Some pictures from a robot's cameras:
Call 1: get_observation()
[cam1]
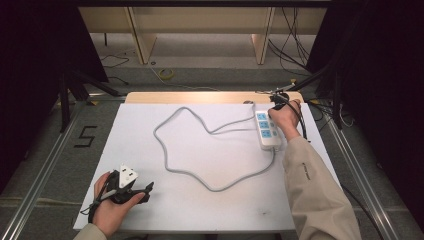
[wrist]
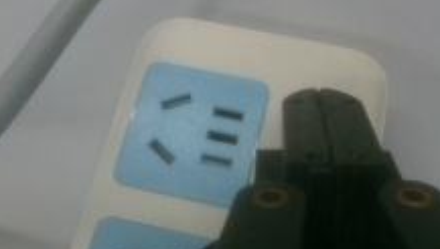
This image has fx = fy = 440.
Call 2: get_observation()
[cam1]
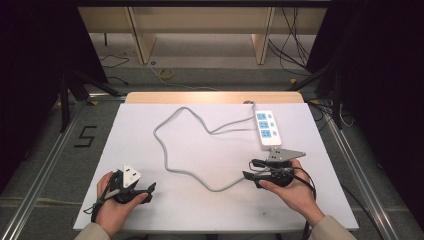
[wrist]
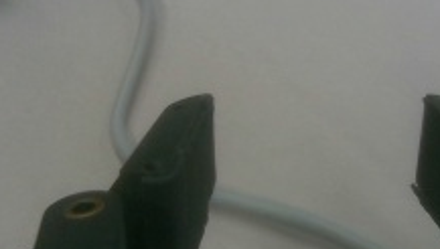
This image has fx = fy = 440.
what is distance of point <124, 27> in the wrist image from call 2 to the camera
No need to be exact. around 27 cm
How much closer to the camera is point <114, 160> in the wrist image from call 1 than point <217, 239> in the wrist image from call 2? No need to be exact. 6 cm
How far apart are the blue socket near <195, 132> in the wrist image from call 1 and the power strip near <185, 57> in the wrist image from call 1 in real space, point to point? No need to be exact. around 2 cm
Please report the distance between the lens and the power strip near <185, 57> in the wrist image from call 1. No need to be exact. around 12 cm
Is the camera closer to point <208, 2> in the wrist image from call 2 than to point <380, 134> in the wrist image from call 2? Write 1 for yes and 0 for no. 0
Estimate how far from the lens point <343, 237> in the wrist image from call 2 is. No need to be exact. around 17 cm
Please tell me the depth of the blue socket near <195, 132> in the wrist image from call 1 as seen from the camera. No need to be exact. around 12 cm
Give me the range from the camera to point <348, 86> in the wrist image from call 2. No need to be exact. around 21 cm
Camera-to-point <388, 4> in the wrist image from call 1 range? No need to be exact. around 15 cm
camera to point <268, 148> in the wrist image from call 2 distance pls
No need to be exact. around 20 cm
